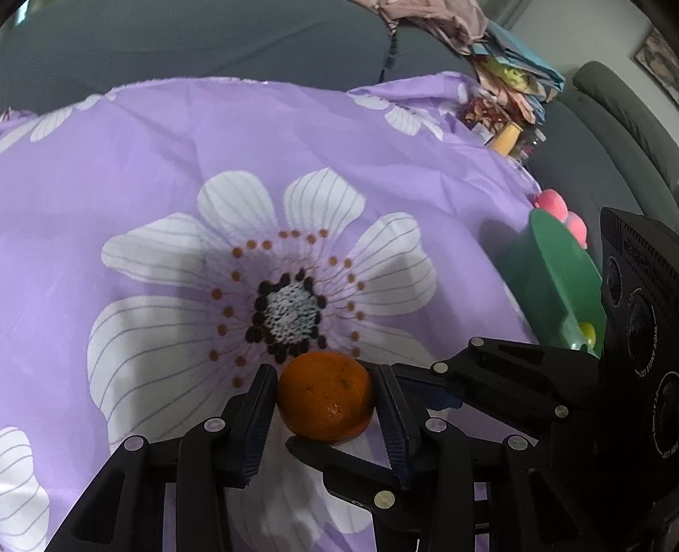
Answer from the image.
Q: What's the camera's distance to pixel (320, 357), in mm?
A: Looks like 108mm.
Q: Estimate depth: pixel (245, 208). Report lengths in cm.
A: Around 16.8cm.
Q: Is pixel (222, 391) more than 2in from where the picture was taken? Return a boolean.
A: true
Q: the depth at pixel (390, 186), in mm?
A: That's 276mm.
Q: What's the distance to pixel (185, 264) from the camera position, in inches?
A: Maybe 5.0in.
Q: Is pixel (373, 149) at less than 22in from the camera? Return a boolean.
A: true
